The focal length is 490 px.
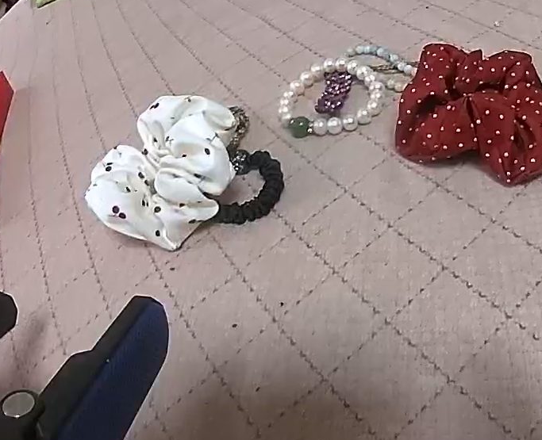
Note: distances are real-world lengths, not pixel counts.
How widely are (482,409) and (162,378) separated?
13.2 centimetres

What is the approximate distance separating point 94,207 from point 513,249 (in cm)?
20.1

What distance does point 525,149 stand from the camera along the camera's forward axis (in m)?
0.199

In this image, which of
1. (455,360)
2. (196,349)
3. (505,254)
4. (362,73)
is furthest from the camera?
(362,73)

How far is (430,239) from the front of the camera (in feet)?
0.676

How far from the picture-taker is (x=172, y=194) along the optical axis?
242 mm

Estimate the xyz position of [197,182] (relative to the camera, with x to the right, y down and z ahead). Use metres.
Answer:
(-0.036, -0.018, 0.239)

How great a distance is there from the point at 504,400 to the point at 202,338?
0.127m

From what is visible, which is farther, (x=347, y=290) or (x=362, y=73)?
(x=362, y=73)

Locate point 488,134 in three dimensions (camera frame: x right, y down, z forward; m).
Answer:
(0.101, -0.039, 0.210)

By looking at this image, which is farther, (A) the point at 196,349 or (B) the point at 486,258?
(A) the point at 196,349

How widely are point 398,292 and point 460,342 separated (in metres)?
0.035

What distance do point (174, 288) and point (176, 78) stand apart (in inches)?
8.46

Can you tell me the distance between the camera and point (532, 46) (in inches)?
10.72

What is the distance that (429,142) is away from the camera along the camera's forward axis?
0.226 metres

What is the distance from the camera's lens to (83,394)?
0.266ft

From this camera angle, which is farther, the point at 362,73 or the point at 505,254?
the point at 362,73

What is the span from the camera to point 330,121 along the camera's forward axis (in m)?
0.276

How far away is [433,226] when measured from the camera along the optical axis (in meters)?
0.211

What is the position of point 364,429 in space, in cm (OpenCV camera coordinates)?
(3.0, 7.6, 16.2)

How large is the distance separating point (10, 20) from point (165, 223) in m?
0.760

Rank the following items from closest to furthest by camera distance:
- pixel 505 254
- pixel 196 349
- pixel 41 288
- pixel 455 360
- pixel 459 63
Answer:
pixel 455 360 → pixel 505 254 → pixel 196 349 → pixel 459 63 → pixel 41 288

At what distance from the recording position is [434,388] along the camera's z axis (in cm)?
16.2
